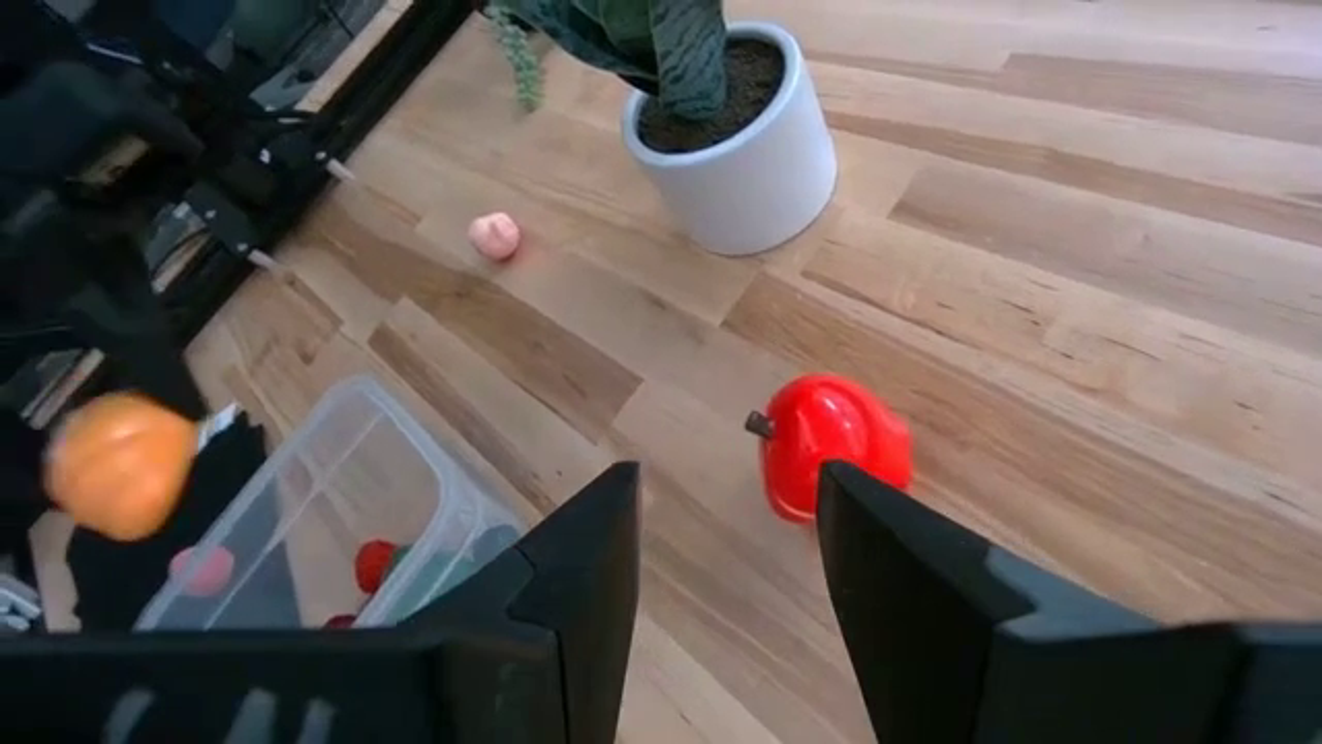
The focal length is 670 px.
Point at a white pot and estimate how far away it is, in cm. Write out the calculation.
Position in the image: (746, 189)
Edge pixels: (664, 198), (814, 95)
Span in pixels = √((814 − 664)² + (198 − 95)²) = 182 px
Actual span ≈ 8.7 cm
Distance = focal length × actual span ÷ span in pixels = 670 × 8.7 ÷ 182 = 32.0 cm
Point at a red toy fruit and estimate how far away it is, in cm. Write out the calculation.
Position in the image: (829, 422)
Edge pixels: (763, 463), (898, 418)
Span in pixels = √((898 − 763)² + (463 − 418)²) = 142 px
Actual span ≈ 5.4 cm
Distance = focal length × actual span ÷ span in pixels = 670 × 5.4 ÷ 142 = 25.5 cm
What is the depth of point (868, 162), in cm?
36.0
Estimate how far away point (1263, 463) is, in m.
0.227
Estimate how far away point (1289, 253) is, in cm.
25.2
